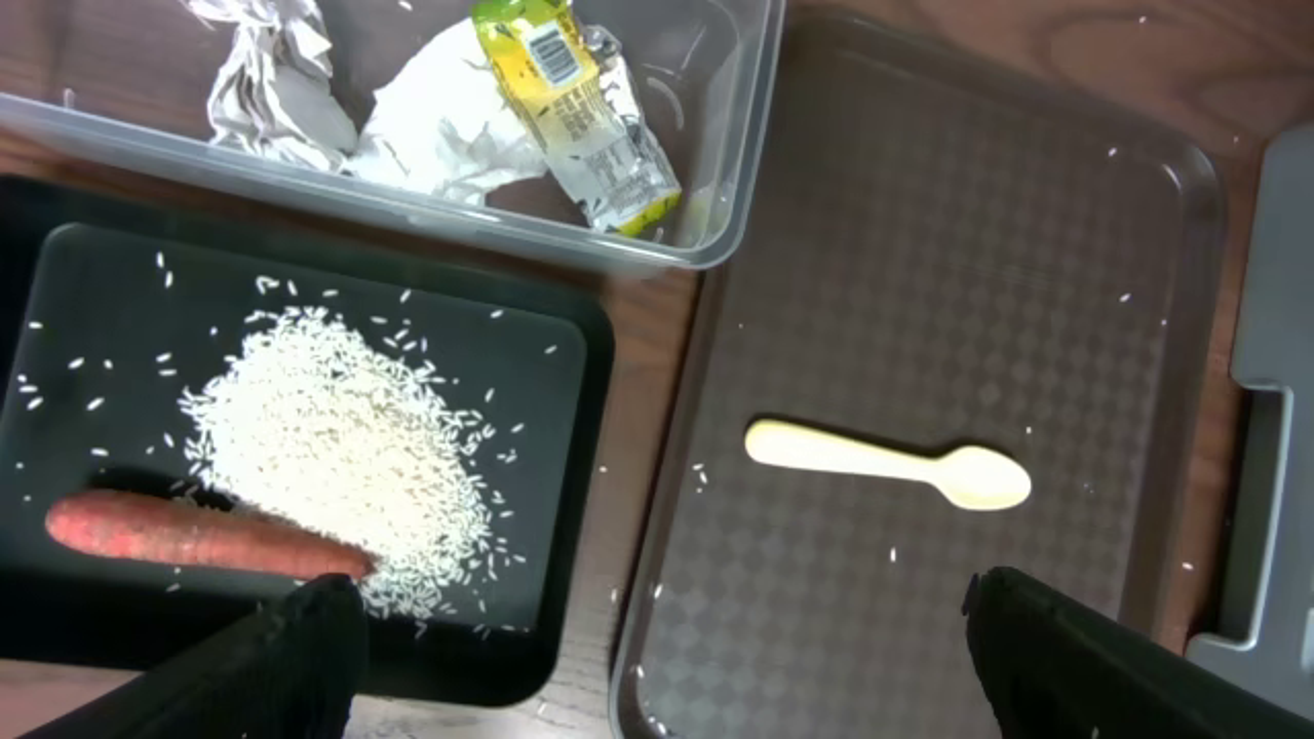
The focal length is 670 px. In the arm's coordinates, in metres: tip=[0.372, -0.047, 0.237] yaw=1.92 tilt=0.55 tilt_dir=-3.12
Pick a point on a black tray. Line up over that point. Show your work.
Black tray: at (97, 616)
Going straight down, the gripper lands at: (565, 464)
Offset right in the picture ≈ -0.206 m
Offset up in the picture ≈ -0.069 m
Picture right, in the arm's axes = (cos(yaw), sin(yaw)) = (cos(1.92), sin(1.92)) = (-0.342, 0.940)
Picture up, in the arm's axes = (-sin(yaw), cos(yaw)) = (-0.940, -0.342)
Move = offset right * picture right + offset up * picture up = -0.206 * (-0.342, 0.940) + (-0.069) * (-0.940, -0.342) = (0.135, -0.170) m
New position = tip + move = (0.372, -0.047) + (0.135, -0.170) = (0.507, -0.217) m
Length of the move = sqrt(0.135^2 + (-0.170)^2) = 0.217 m
Lined up before moving (within 0.02 m)? 0.217 >= 0.02, so no
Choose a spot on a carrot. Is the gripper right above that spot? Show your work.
Carrot: at (107, 522)
Going straight down, the gripper lands at: (565, 464)
Offset right in the picture ≈ -0.193 m
Offset up in the picture ≈ -0.023 m
Picture right, in the arm's axes = (cos(yaw), sin(yaw)) = (cos(1.92), sin(1.92)) = (-0.342, 0.940)
Picture up, in the arm's axes = (-sin(yaw), cos(yaw)) = (-0.940, -0.342)
Move = offset right * picture right + offset up * picture up = -0.193 * (-0.342, 0.940) + (-0.023) * (-0.940, -0.342) = (0.088, -0.174) m
New position = tip + move = (0.372, -0.047) + (0.088, -0.174) = (0.460, -0.221) m
Length of the move = sqrt(0.088^2 + (-0.174)^2) = 0.195 m
Lined up (within 0.02 m)? 0.195 >= 0.02, so no
